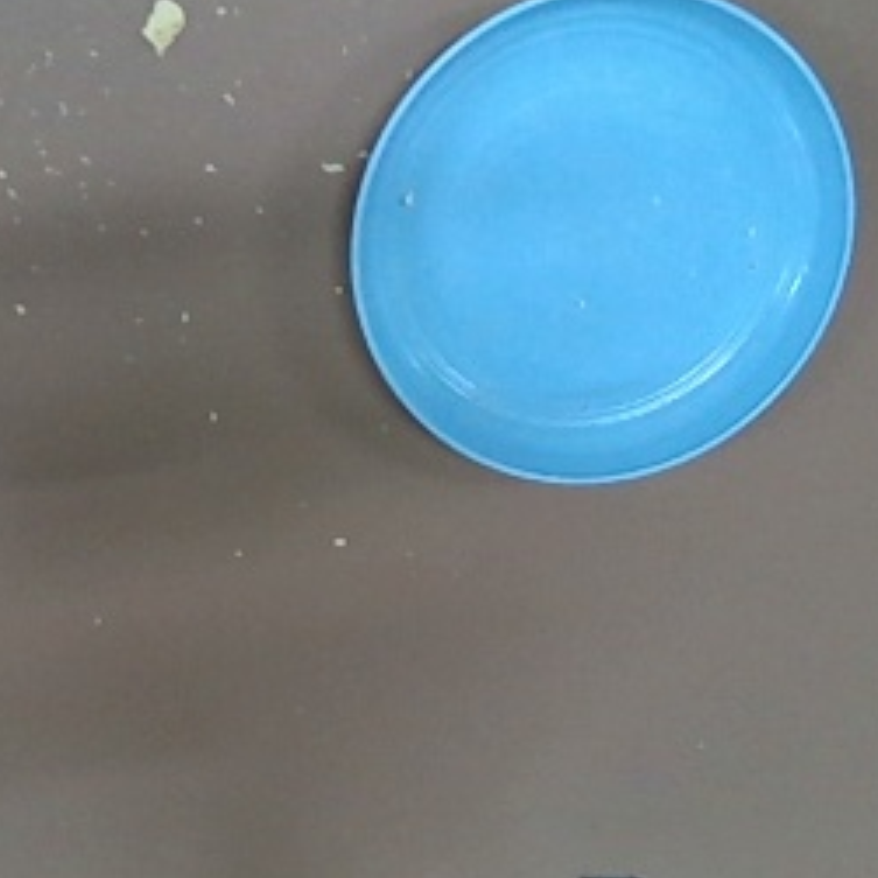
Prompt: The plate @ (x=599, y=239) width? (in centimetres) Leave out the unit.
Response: 19.8

